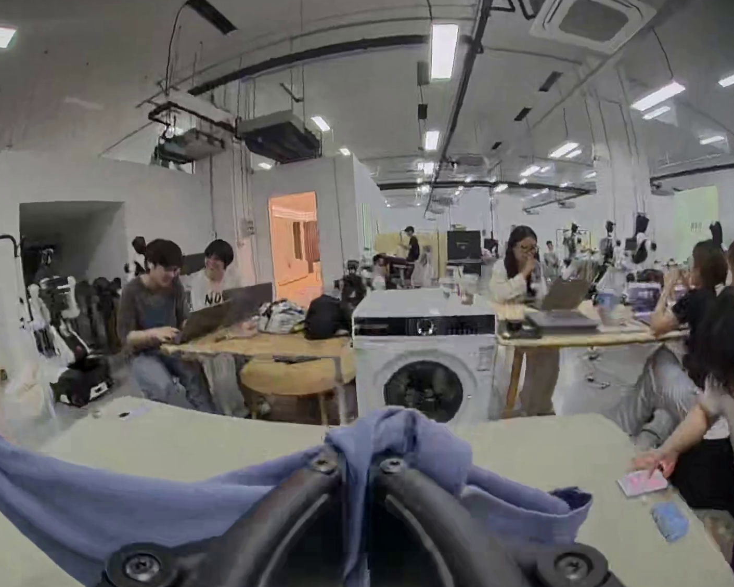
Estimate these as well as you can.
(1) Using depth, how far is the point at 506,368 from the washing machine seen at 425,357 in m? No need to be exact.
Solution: 0.4 metres
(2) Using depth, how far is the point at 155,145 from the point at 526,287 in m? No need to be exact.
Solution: 6.7 metres
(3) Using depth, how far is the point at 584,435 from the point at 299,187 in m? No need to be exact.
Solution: 6.3 metres
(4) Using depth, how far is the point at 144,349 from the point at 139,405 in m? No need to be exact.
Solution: 0.6 metres
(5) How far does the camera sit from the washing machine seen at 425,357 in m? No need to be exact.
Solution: 1.2 metres
